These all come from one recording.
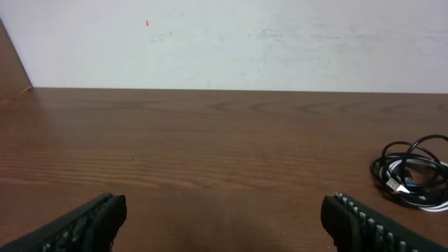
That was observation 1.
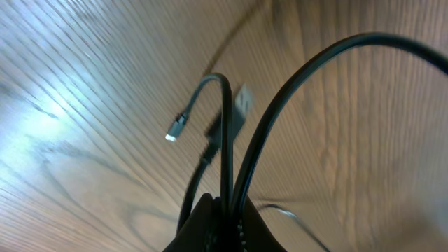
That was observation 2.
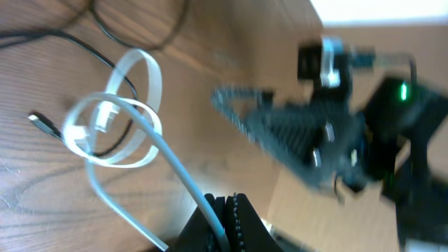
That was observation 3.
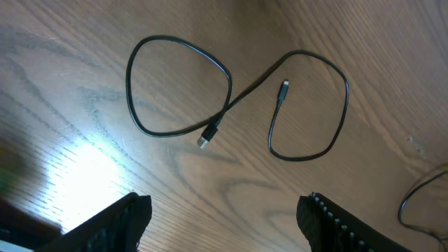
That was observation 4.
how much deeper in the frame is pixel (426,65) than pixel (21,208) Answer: 15.2 cm
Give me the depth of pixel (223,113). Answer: 30.8 cm
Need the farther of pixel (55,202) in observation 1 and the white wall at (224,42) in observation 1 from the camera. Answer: The white wall at (224,42) in observation 1
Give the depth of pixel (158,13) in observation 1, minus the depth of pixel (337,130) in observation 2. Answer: 27.9 cm
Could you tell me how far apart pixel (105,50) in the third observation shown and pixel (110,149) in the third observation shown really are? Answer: 14.3 cm
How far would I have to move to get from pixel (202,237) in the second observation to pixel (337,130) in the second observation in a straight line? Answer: 22.8 cm
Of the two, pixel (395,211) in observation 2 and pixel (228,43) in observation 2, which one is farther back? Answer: Pixel (395,211) in observation 2
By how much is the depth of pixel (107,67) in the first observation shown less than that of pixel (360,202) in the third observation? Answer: 14.4 cm
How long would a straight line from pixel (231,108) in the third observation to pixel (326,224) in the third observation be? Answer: 72.5 cm
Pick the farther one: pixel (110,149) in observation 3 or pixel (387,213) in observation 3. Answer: Pixel (387,213) in observation 3
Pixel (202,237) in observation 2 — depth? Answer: 6.2 cm
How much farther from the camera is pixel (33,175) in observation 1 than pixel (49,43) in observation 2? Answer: 19.3 cm
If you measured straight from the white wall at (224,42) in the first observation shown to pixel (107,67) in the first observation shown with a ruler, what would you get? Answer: 31.5 cm
